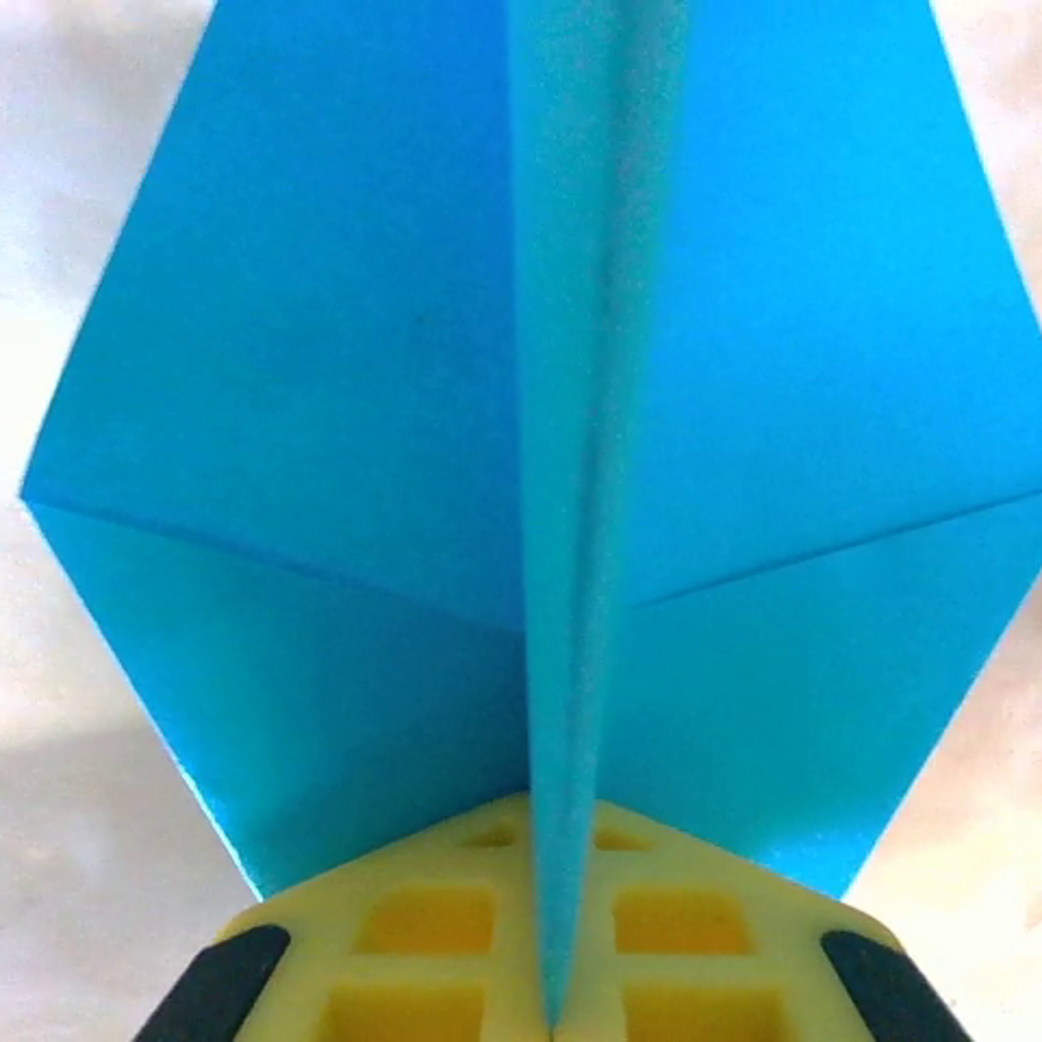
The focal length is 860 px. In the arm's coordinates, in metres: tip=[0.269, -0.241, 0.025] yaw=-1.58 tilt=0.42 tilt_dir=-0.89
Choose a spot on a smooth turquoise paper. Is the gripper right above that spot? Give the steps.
Smooth turquoise paper: at (367, 435)
Spot straight below the gripper: (520, 785)
Error right in the image ≈ -0.019 m
Error up in the image ≈ 0.046 m
Image right, in the arm's axes = (cos(yaw), sin(yaw)) = (cos(-1.58), sin(-1.58)) = (-0.009, -1.000)
Image up, in the arm's axes = (-sin(yaw), cos(yaw)) = (1.000, -0.009)
Move = error right · image right + error up · image up = -0.019 · (-0.009, -1.000) + 0.046 · (1.000, -0.009) = (0.046, 0.019) m
Target = tip + move = (0.269, -0.241) + (0.046, 0.019) = (0.315, -0.222) m
Distance to move = √(0.046² + 0.019²) = 0.050 m
Lined up (within 0.02 m)? 0.050 ≥ 0.02, so no
